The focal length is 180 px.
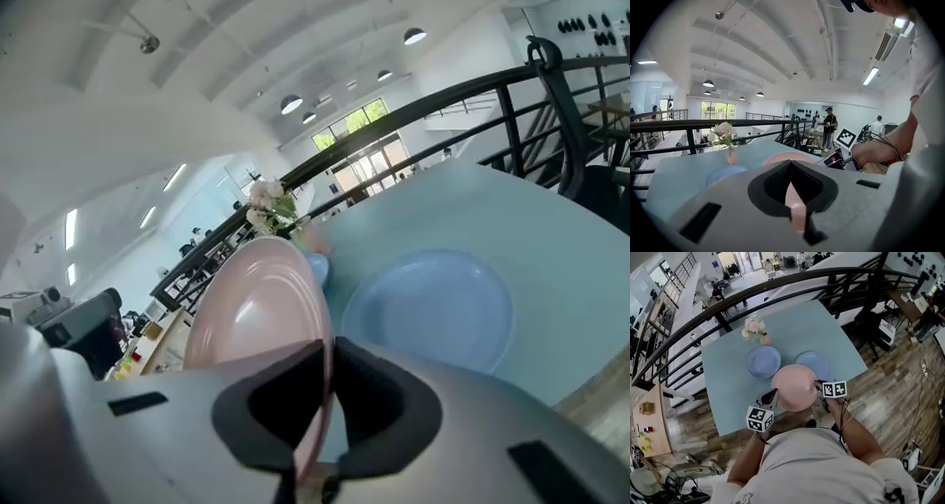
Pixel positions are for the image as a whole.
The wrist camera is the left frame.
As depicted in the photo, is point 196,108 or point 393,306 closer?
point 393,306

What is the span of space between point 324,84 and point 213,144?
4360mm

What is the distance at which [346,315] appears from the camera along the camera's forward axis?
0.326 m

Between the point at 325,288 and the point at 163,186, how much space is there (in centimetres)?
606.7

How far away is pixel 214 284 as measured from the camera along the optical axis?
0.214 meters

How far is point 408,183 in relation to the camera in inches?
25.69

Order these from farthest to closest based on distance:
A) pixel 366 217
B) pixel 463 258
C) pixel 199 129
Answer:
pixel 199 129, pixel 366 217, pixel 463 258

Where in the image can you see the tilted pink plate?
[261,308]

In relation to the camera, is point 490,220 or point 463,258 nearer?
point 463,258

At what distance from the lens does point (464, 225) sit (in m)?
0.327

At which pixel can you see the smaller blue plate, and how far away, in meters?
(430, 308), 0.252 meters

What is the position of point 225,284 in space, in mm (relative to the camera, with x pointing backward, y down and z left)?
(-214, 39, 109)

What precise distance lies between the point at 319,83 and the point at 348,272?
702.5 centimetres

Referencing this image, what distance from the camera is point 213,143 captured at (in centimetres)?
321.4

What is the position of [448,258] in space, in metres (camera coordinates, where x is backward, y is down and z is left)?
(-0.270, 0.012, -0.228)

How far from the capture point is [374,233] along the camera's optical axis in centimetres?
52.2

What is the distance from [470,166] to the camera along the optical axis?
475 millimetres

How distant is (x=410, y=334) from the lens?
0.244 meters

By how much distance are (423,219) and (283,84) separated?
630.6 cm
